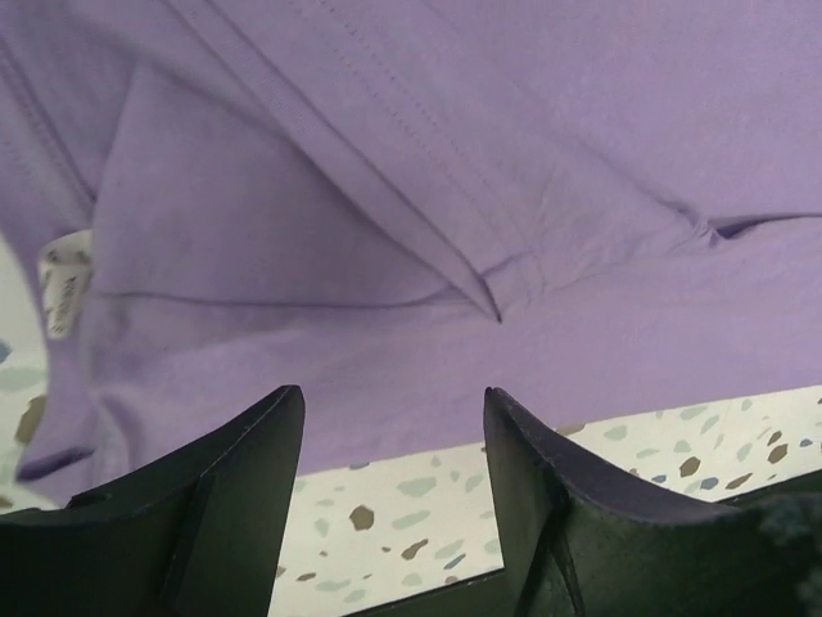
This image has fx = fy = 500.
**What direction should the gripper shift laterally to get farther from the white label?**
right

**The white label doesn't move. Which way, right or left, does the lavender cloth near column 394, row 208 need to travel in the image to reach it?**
left

**Moving the gripper 3 in ahead, are its fingertips left short of the white label?**
no

